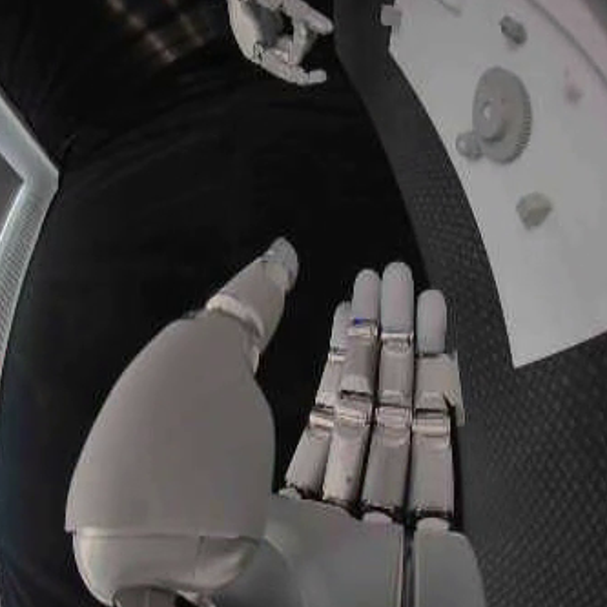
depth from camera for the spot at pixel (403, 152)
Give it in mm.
352
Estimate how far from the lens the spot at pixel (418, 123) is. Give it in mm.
290
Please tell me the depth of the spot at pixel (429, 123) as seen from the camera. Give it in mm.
266
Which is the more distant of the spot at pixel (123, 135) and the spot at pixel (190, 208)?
spot at pixel (123, 135)
